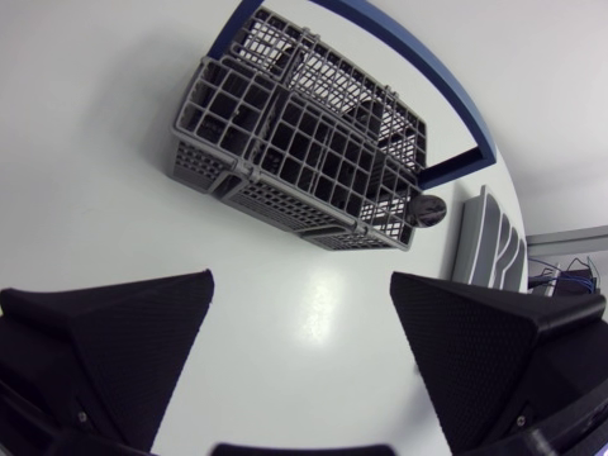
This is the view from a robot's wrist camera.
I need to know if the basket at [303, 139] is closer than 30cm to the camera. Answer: yes
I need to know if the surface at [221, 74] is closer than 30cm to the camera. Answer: yes
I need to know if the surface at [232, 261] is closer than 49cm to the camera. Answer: yes
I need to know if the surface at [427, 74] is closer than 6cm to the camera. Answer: no
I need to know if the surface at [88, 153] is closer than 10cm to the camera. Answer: no
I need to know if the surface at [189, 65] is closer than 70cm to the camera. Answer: yes
